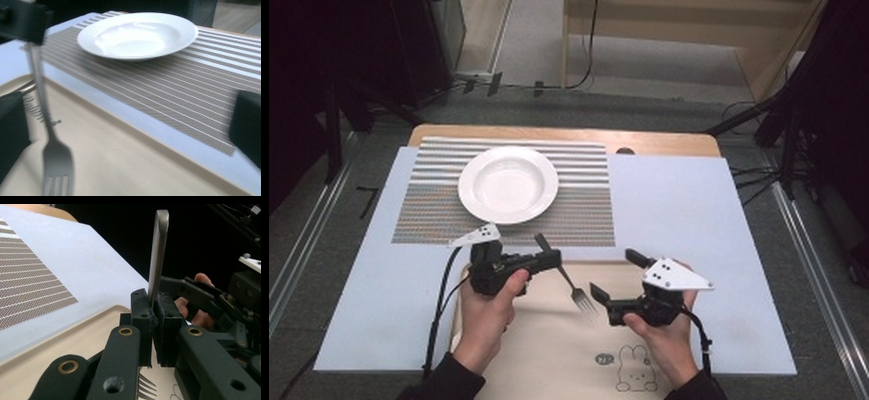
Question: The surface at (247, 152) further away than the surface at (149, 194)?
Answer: no

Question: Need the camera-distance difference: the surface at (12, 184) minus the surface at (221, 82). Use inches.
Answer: -4.7

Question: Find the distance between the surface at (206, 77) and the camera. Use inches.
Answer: 12.2

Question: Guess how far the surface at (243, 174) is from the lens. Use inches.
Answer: 7.4

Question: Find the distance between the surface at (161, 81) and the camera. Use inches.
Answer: 12.1

